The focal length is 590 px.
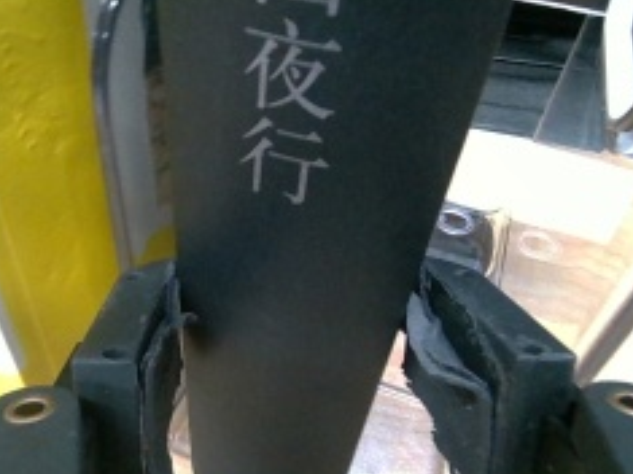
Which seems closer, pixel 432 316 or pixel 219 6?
pixel 219 6

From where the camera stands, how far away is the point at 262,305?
82 mm

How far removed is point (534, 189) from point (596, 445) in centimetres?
21.7

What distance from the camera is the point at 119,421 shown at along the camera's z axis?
0.069 metres

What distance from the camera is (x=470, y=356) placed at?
8.2 cm

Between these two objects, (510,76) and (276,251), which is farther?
(510,76)

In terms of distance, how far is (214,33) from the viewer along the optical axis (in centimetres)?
6.2

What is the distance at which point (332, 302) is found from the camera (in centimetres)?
8.1

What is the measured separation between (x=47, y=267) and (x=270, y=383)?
6.6 cm

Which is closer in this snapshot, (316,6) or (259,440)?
(316,6)

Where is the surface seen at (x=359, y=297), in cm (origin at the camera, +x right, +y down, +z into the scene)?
(0.6, 0.8, 8.2)

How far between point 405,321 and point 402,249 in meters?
0.018

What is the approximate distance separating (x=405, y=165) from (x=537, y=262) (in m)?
0.181

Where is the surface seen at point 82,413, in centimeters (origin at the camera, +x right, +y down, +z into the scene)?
(-2.7, 2.0, 6.4)

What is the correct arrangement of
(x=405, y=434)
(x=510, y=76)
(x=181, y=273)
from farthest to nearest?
1. (x=510, y=76)
2. (x=405, y=434)
3. (x=181, y=273)

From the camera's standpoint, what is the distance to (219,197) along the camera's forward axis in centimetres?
7.4

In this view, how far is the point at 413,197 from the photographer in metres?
0.074

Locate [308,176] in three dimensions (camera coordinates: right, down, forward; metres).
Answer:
(-0.001, -0.007, 0.069)

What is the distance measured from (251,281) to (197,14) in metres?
0.035

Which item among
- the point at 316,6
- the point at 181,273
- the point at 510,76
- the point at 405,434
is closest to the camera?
the point at 316,6

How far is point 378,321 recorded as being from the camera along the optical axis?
0.087 metres

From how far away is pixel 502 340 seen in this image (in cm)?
7.6
